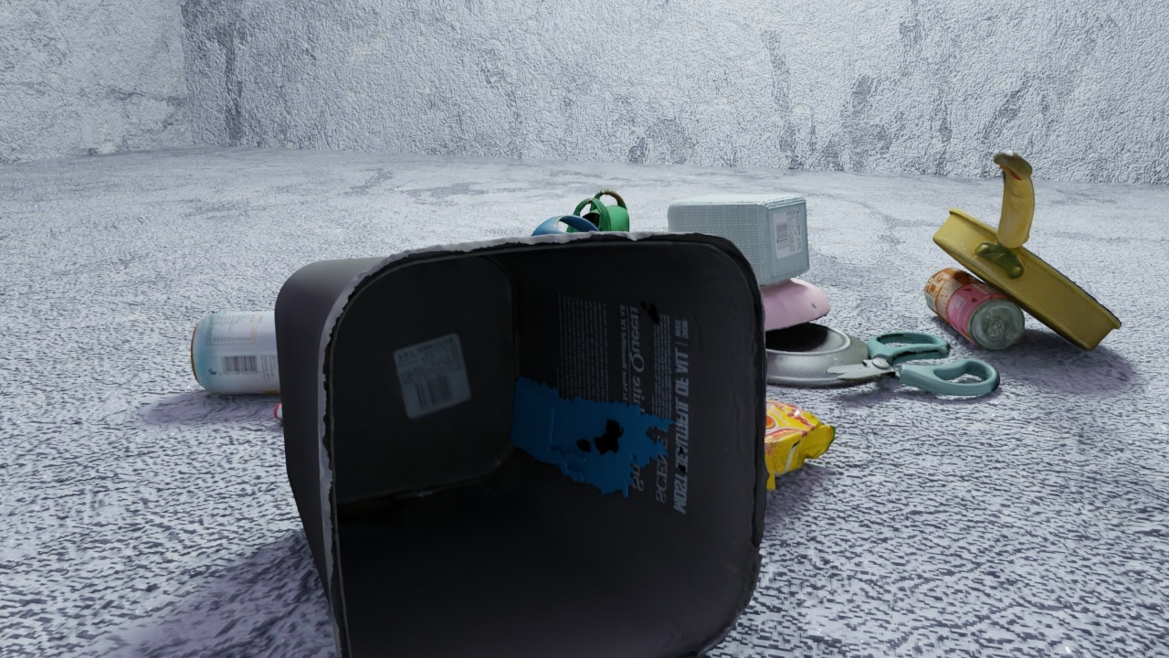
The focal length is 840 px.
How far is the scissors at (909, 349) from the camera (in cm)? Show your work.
Edge pixels: (829, 367), (994, 390)
Real size across the line of sight ≈ 14.5 cm
Size in pixels = √((994 - 829)² + (390 - 367)²) = 167 px
Distance = focal length × real size / size in pixels = 840 × 14.5 / 167 = 72.9 cm
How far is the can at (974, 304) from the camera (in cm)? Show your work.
Edge pixels: (927, 280), (1019, 338)
Real size across the line of sight ≈ 11.7 cm
Size in pixels = √((1019 - 927)² + (338 - 280)²) = 109 px
Distance = focal length × real size / size in pixels = 840 × 11.7 / 109 = 90.2 cm
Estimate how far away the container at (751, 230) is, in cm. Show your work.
Edge pixels: (668, 229), (807, 229)
Real size across the line of sight ≈ 13.7 cm
Size in pixels = 807 - 668 = 139 px
Distance = focal length × real size / size in pixels = 840 × 13.7 / 139 = 82.8 cm
